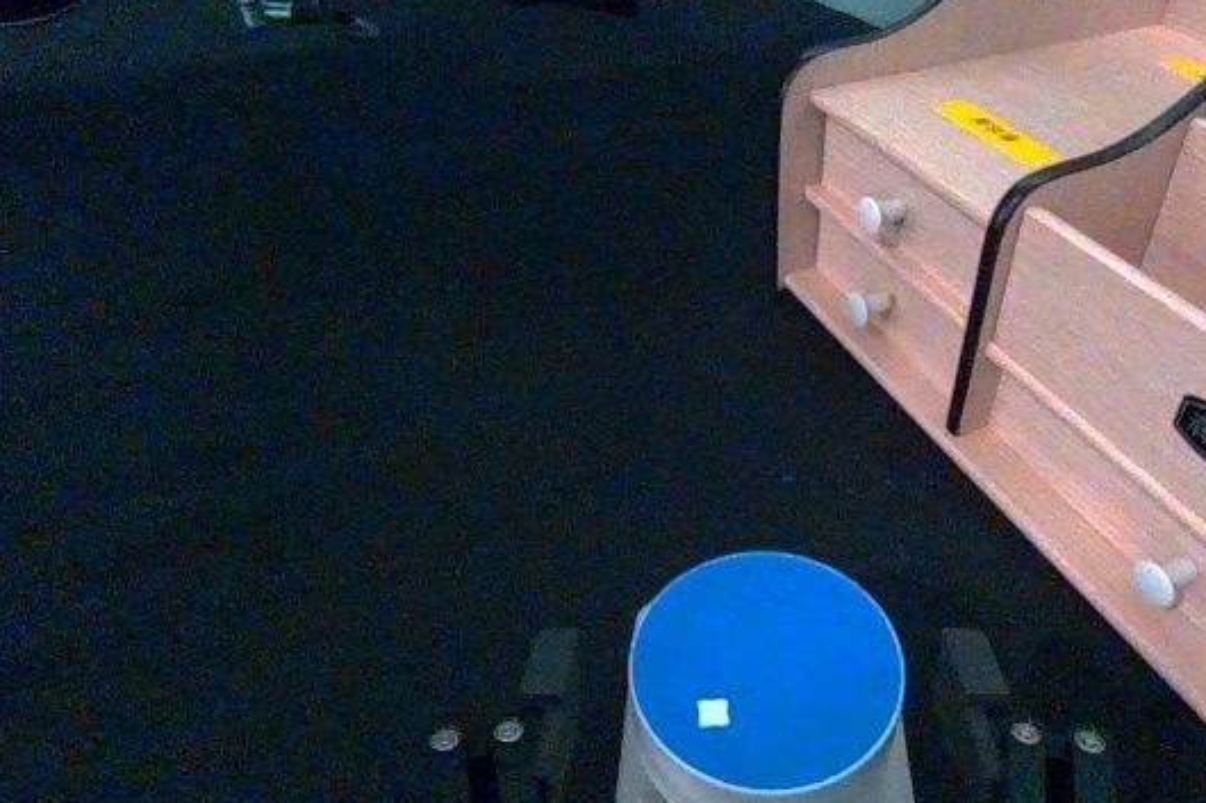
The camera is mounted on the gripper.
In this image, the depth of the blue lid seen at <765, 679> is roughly 0.171 m.
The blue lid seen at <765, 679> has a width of 0.052 m.
